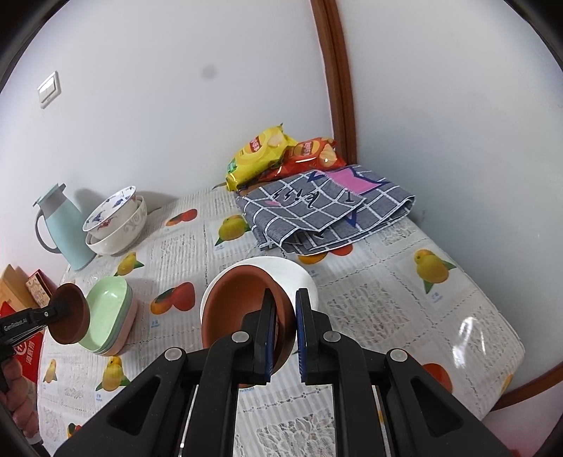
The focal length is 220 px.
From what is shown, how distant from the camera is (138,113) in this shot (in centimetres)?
38.9

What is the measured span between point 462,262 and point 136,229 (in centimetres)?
72.5

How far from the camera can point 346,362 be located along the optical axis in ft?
0.207

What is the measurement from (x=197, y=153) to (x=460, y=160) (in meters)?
0.614

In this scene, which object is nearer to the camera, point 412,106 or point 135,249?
point 412,106

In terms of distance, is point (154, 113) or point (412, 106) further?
point (154, 113)

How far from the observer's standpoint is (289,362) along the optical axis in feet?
0.679

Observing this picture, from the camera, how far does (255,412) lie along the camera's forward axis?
0.548 ft

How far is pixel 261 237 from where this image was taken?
0.329 m

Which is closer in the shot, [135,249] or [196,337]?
[196,337]

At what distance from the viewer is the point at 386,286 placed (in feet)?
0.823

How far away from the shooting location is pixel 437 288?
8.78 inches

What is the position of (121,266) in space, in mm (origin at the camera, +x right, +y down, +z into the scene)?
(-346, 56, 359)

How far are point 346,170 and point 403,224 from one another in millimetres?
161

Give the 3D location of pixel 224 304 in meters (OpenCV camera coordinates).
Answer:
(-0.037, 0.039, 0.123)

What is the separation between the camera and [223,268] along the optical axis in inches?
12.78

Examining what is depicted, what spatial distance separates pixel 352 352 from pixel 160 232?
48.1 centimetres

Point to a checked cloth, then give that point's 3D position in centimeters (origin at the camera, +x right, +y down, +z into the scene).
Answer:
(323, 214), at (5.9, -3.9, 33.2)

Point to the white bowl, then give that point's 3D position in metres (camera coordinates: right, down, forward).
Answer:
(295, 274), at (0.010, 0.038, 0.233)
